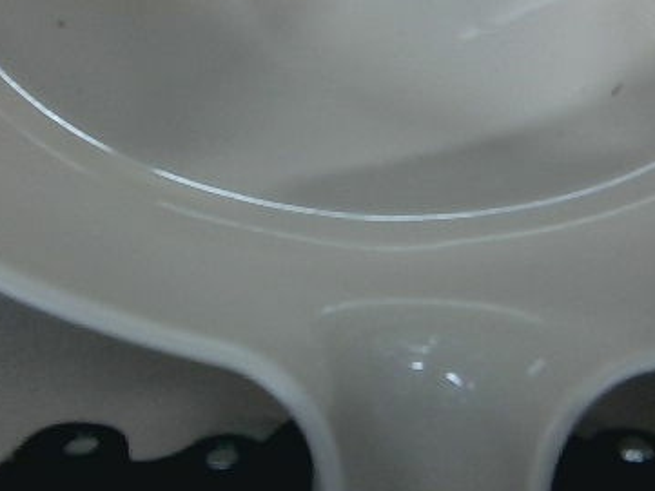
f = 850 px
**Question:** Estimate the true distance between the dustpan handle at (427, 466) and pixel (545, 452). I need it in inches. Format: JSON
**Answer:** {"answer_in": 0.7}

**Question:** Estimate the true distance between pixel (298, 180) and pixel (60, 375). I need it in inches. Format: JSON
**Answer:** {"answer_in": 2.7}

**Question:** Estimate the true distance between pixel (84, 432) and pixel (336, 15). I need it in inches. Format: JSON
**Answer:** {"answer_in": 3.9}

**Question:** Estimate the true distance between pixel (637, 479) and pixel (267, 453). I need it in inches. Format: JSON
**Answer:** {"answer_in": 1.8}

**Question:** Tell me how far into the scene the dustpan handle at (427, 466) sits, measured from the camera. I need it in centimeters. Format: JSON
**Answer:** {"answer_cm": 12.5}

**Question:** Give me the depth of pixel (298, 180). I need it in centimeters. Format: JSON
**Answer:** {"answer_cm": 17.6}

